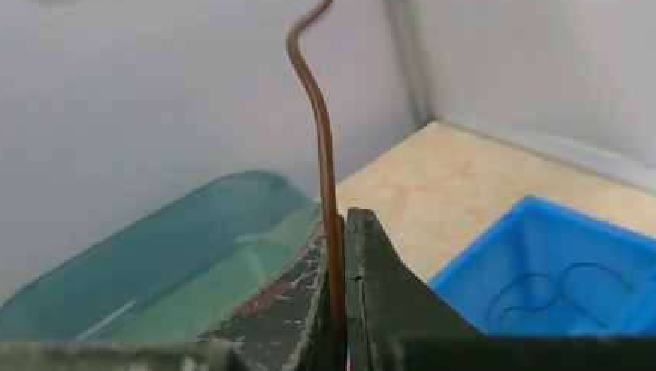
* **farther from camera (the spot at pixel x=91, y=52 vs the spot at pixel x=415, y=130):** the spot at pixel x=415, y=130
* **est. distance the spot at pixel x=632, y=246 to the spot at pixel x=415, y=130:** 53.5cm
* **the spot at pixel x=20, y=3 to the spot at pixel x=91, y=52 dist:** 8.5cm
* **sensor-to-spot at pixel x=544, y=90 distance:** 82.0cm
